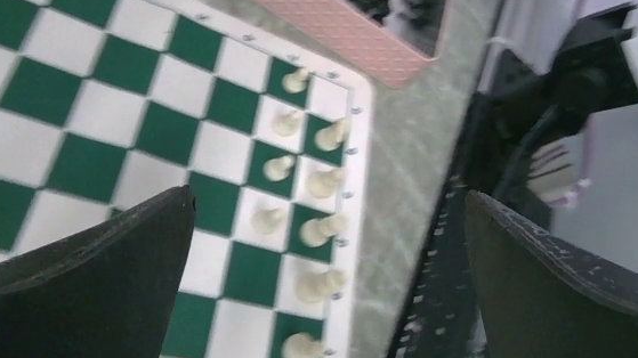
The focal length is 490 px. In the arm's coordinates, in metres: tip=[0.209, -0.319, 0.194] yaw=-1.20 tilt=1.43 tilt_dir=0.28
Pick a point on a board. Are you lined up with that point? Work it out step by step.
Board: at (75, 94)
Spot straight below the gripper: (170, 301)
Gap right in the picture: about -0.078 m
Gap up in the picture: about 0.111 m
Picture right, in the arm's axes = (cos(yaw), sin(yaw)) = (cos(-1.20), sin(-1.20)) = (0.362, -0.932)
Picture up, in the arm's axes = (-sin(yaw), cos(yaw)) = (0.932, 0.362)
Move = gap right * picture right + gap up * picture up = -0.078 * (0.362, -0.932) + 0.111 * (0.932, 0.362) = (0.075, 0.113) m
Goal = tip + move = (0.209, -0.319) + (0.075, 0.113) = (0.284, -0.206) m
Length of the move = sqrt(0.075^2 + 0.113^2) = 0.136 m
Lined up (within 0.02 m)? 0.136 >= 0.02, so no
